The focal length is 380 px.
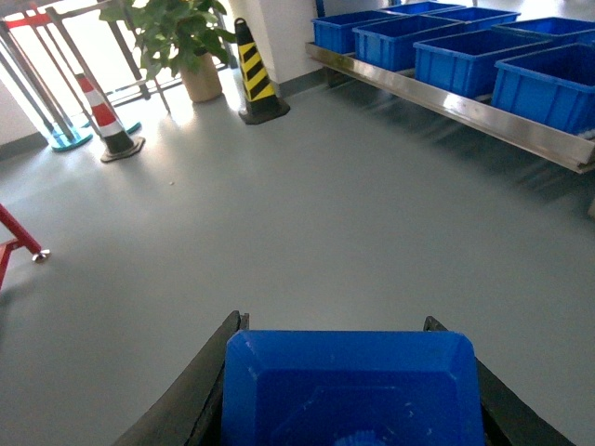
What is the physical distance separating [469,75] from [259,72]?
4.765ft

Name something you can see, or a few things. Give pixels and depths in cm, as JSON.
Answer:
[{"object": "red-and-white striped cone", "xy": [105, 115], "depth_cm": 247.2}, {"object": "red frame leg", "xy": [19, 243], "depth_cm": 180.7}]

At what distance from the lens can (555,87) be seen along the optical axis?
3.997 feet

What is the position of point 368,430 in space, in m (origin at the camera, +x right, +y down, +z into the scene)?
(0.010, 0.033, 0.061)

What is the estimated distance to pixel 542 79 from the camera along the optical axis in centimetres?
123.7

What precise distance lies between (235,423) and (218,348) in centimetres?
1.2

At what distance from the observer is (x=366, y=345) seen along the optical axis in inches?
2.63

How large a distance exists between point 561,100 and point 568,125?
8.6 centimetres

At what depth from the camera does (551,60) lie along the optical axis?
4.928 ft

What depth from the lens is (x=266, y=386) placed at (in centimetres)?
6.2

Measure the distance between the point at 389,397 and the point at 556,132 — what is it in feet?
4.830

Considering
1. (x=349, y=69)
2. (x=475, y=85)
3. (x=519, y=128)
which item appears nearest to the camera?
(x=519, y=128)

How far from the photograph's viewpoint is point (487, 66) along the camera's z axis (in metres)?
1.490

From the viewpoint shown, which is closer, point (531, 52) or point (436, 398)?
point (436, 398)

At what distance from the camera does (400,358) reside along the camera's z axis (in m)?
0.064

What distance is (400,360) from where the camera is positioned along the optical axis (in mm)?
64

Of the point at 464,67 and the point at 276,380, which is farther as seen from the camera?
the point at 464,67

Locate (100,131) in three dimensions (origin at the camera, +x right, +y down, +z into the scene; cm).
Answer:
(-138.9, -68.3, 252.0)
